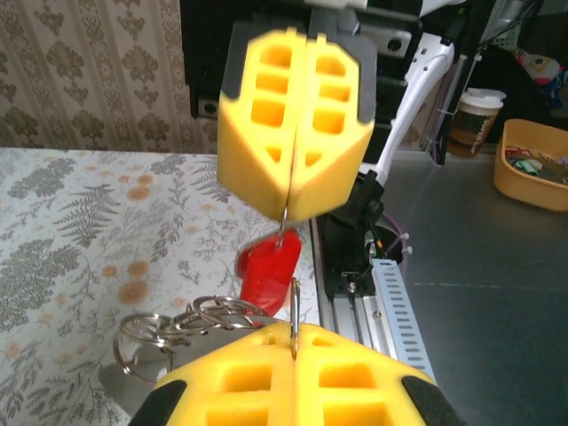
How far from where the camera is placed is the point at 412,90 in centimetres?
43.0

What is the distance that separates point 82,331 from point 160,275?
116 mm

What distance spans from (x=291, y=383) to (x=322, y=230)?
477 millimetres

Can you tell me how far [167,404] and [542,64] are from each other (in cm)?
143.0

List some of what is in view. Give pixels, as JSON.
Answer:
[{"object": "keyring", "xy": [203, 316]}]

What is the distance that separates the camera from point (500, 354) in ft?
1.446

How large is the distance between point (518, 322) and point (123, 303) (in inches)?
21.35

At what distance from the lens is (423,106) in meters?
0.744

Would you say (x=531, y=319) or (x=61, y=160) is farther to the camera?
(x=61, y=160)

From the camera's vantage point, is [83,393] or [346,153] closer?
[346,153]

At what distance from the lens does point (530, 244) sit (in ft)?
1.929

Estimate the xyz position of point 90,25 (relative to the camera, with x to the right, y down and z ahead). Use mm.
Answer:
(-354, -340, 617)

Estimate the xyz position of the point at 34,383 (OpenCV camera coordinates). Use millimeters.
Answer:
(-280, 189, 379)

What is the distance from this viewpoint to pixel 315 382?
6.4 centimetres

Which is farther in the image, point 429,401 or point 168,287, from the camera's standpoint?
point 168,287

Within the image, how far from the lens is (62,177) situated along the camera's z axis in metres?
0.647

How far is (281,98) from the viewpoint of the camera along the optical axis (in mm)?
109

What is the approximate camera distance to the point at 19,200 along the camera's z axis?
0.594m
